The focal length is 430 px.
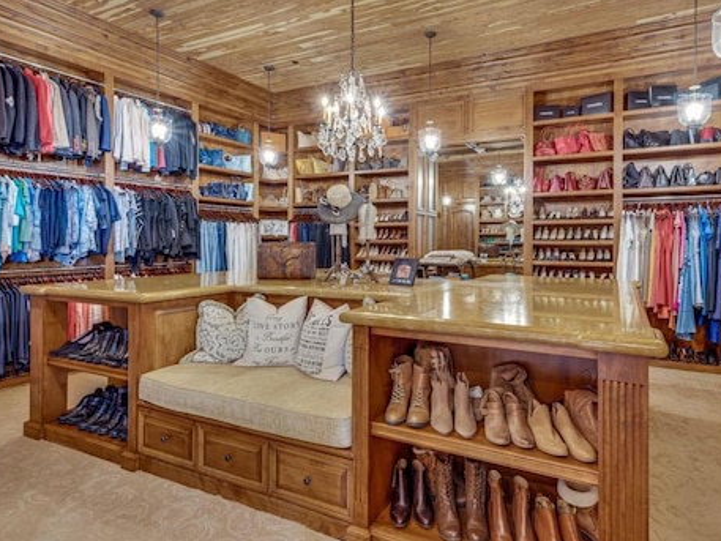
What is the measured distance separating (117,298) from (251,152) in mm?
4239

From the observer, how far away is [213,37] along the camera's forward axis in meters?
4.42

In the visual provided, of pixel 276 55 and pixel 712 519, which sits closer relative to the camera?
pixel 712 519

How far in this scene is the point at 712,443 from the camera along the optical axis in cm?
228

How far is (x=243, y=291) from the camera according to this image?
8.23ft

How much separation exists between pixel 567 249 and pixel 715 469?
9.01 feet

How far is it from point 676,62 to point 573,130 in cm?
108

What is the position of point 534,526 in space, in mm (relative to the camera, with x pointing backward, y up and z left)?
(-1453, -869, -599)

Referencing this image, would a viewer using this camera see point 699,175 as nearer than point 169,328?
No

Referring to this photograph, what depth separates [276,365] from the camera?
2259 millimetres

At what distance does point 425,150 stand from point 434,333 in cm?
349

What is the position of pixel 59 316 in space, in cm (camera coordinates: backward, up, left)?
(-274, -25, 171)

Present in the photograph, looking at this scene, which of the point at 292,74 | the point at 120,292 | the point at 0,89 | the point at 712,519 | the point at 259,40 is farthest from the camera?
the point at 292,74

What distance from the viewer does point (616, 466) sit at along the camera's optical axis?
44.1 inches

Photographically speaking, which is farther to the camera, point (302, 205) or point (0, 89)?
point (302, 205)

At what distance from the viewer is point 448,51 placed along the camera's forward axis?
445 cm

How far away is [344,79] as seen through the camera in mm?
3199

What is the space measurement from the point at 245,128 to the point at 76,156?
91.2 inches

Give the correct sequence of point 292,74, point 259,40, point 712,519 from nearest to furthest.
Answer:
point 712,519 → point 259,40 → point 292,74

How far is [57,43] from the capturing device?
4011 mm

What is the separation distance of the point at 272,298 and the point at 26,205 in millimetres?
2696

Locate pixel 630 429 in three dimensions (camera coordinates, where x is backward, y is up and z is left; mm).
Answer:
(-1094, -426, -725)

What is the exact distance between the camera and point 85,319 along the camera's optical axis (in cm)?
429
